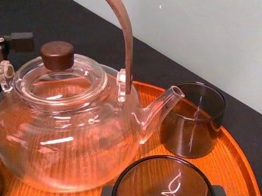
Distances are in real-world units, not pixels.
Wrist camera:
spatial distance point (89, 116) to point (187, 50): 28 centimeters.
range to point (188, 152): 27 centimeters.
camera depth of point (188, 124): 25 centimeters.
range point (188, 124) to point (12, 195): 18 centimeters.
